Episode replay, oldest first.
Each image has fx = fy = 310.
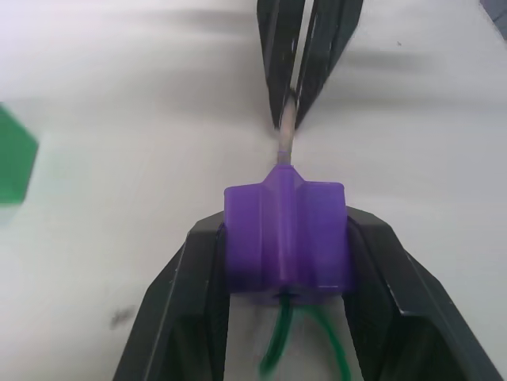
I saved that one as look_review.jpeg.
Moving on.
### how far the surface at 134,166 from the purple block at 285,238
6.8 centimeters.

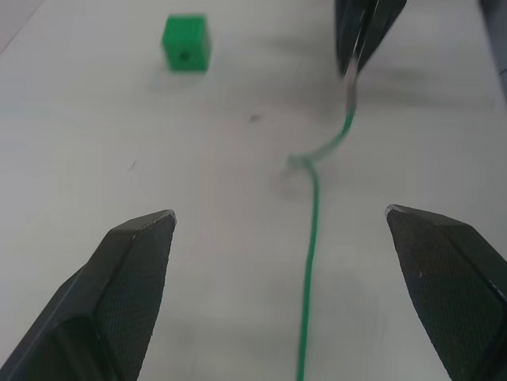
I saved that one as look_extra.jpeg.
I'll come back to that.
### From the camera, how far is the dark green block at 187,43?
24.9 centimeters.

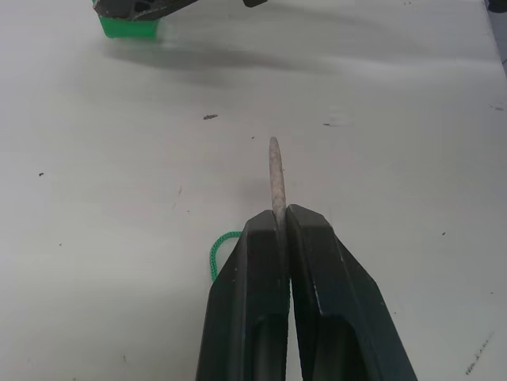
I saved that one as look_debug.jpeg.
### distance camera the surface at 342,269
6.6 centimeters.

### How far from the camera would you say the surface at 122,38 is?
17.7 centimeters.

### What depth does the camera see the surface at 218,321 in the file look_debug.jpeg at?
6.0 centimeters.

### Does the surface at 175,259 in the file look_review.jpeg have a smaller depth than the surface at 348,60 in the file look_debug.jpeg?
Yes.

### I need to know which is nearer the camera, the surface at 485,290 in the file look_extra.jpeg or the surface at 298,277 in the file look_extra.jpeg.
The surface at 485,290 in the file look_extra.jpeg.

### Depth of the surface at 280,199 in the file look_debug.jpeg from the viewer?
10.0 centimeters.

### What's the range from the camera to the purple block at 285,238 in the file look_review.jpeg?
7.2 centimeters.

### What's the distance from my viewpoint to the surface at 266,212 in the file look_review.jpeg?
7.8 centimeters.

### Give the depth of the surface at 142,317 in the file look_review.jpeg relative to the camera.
6.0 centimeters.

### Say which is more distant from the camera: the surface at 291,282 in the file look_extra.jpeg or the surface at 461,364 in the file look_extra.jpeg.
The surface at 291,282 in the file look_extra.jpeg.

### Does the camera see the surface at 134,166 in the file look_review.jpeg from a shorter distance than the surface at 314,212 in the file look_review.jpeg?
No.

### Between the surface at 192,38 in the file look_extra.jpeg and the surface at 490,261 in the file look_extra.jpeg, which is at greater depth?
The surface at 192,38 in the file look_extra.jpeg.

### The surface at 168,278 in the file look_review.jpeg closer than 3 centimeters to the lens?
No.

